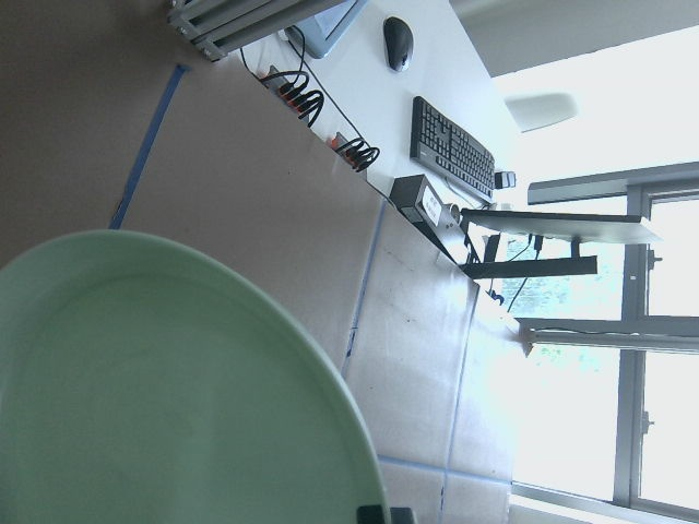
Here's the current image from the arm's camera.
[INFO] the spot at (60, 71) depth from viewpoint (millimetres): 444
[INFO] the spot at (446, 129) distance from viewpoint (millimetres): 1217
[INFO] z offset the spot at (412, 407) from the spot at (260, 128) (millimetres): 281
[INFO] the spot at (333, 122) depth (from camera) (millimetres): 886
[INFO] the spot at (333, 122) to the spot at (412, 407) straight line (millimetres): 525
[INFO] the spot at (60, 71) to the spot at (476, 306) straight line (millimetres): 920
